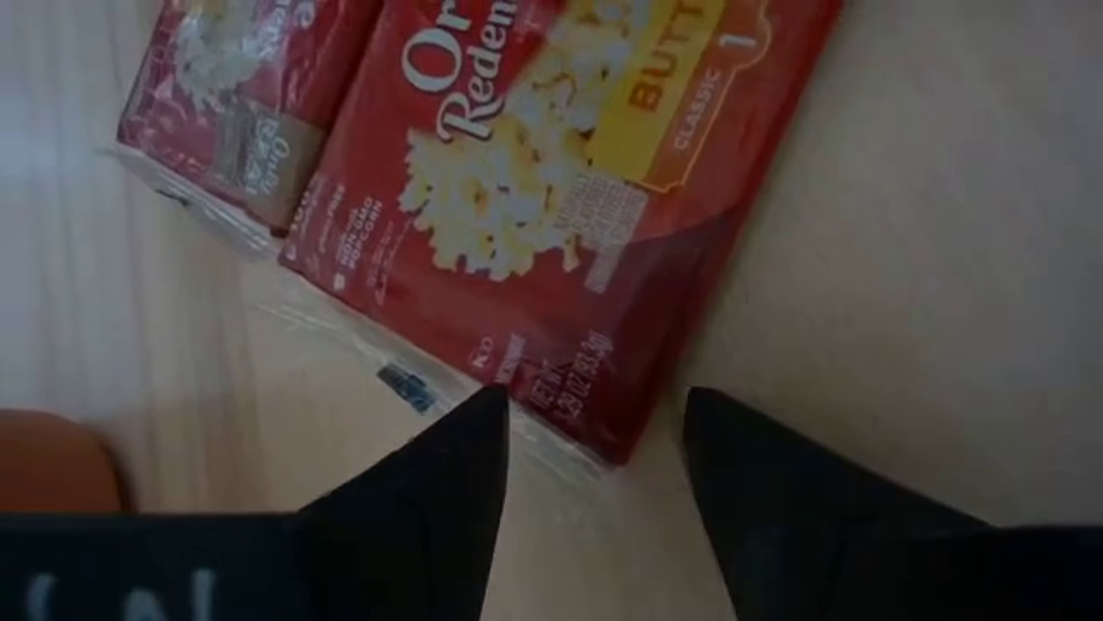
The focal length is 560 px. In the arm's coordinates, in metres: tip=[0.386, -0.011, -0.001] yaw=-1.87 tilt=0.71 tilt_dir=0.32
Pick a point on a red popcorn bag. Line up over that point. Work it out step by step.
Red popcorn bag: pixel (538, 180)
Going straight down, the gripper lands at: (607, 413)
Gap right in the picture ≈ -0.011 m
Gap up in the picture ≈ 0.048 m
Picture right, in the arm's axes = (cos(yaw), sin(yaw)) = (cos(-1.87), sin(-1.87)) = (-0.295, -0.956)
Picture up, in the arm's axes = (-sin(yaw), cos(yaw)) = (0.956, -0.295)
Move = gap right × picture right + gap up × picture up = -0.011 × (-0.295, -0.956) + 0.048 × (0.956, -0.295) = (0.049, -0.004) m
Goal = tip + move = (0.386, -0.011) + (0.049, -0.004) = (0.435, -0.015) m
Length of the move = √(0.049² + (-0.004)²) = 0.049 m
Already lined up (within 0.02 m)? 0.049 ≥ 0.02, so no
